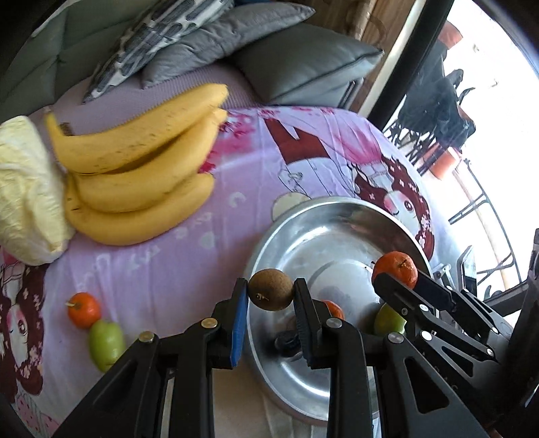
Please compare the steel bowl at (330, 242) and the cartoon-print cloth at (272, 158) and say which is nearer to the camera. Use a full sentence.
In the depth comparison of the steel bowl at (330, 242) and the cartoon-print cloth at (272, 158), the closer one is the steel bowl.
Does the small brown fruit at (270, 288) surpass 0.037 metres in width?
Nope
